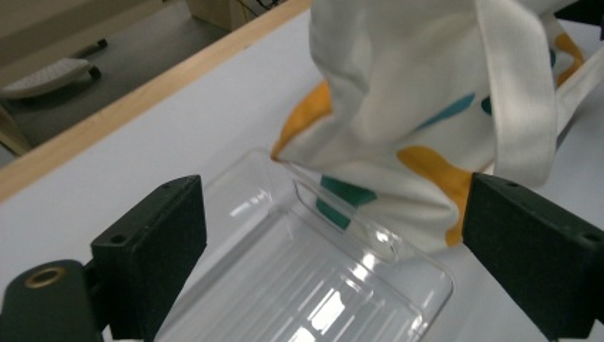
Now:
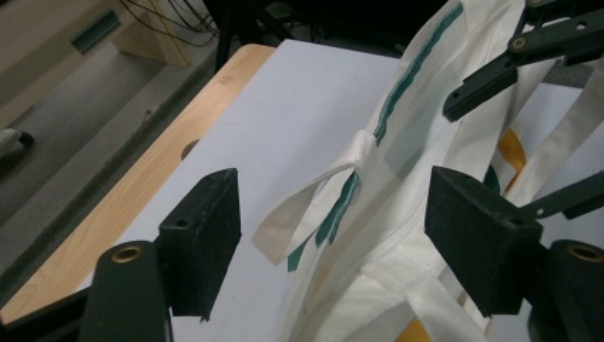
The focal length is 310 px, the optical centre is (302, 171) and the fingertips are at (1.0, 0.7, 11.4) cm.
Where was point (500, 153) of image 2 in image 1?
[556, 46]
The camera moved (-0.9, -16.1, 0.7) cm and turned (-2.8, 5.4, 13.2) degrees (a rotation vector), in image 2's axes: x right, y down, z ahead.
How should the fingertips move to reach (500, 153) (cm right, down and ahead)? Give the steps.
In image 1: (556, 46)
Lens distortion: small
With the camera's turn undone = (556, 46) rotated by (2.8, -5.4, -13.2) degrees = (482, -13)
Shift in y = -13 - 153 = -166 px
Pixels from centre = -13 - 171 = -184 px
Depth = (focal length * move down - pixels from centre * move ahead) / shift = (310 * (-16.1) - (-184) * 0.7) / (-166) = (-4991 - (-128.8)) / (-166) = -4862.2 / (-166) = 29.3 cm
Right of the camera: about 18.9 cm
Down from the camera: about -1.7 cm
From the fingertips = (right, down, depth) - fingertips = (18.9, -1.7, 29.3) - (1.0, 0.7, 11.4) = (17.9, -2.4, 17.9) cm
Between the fingers? no
